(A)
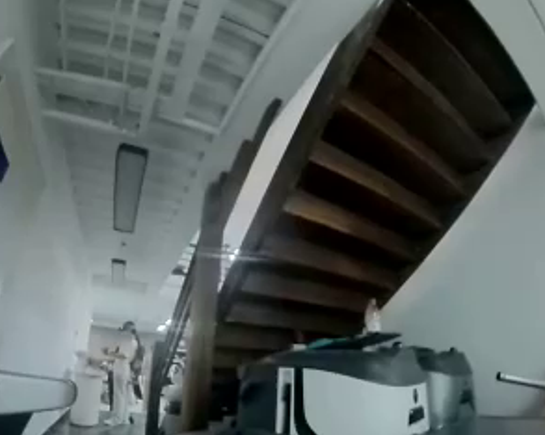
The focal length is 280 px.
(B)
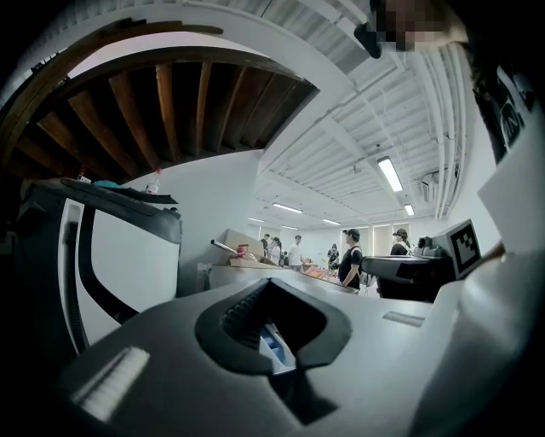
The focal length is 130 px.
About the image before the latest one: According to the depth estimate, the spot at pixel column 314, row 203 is 1.56 metres from the camera.
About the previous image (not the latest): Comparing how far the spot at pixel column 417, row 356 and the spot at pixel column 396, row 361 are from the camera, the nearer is the spot at pixel column 396, row 361.
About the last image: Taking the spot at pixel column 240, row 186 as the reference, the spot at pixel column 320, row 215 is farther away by 3.72 metres.
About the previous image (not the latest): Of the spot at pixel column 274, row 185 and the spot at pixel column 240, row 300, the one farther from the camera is the spot at pixel column 240, row 300.
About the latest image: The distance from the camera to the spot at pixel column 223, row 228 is 1.67 metres.
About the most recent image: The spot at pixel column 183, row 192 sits 1.41 metres from the camera.
